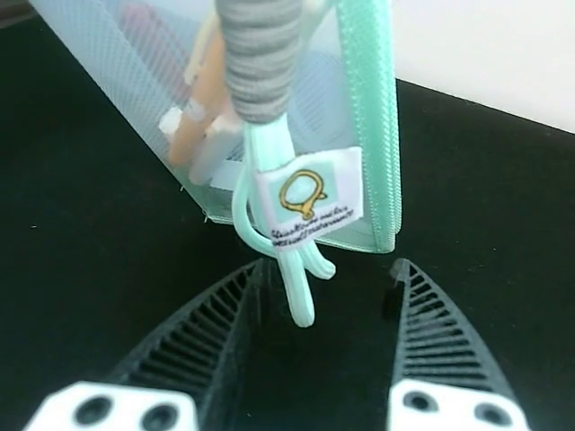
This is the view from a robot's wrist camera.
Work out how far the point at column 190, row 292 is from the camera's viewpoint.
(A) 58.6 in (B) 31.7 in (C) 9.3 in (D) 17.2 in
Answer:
(C)
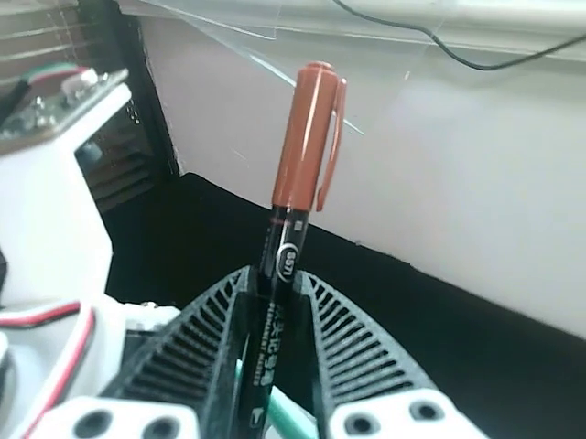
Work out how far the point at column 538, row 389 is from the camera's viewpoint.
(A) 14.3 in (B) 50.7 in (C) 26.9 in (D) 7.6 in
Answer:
(A)
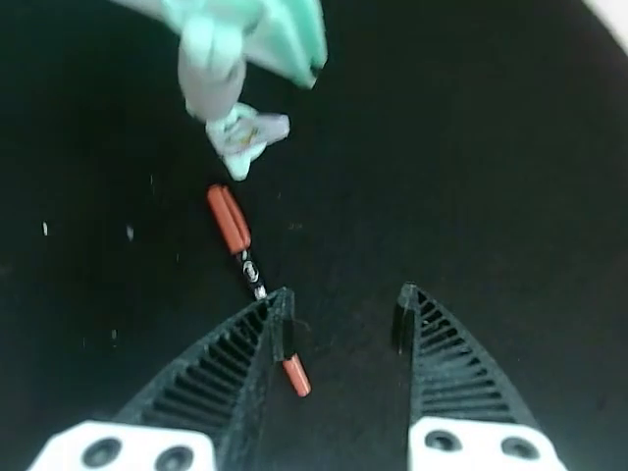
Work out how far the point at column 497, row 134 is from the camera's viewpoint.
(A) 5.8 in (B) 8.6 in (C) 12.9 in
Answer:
(C)
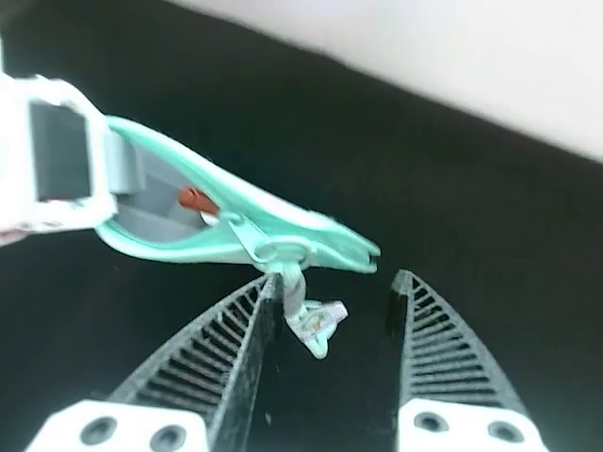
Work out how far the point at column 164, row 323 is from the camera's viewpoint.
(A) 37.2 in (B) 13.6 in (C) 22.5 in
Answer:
(B)
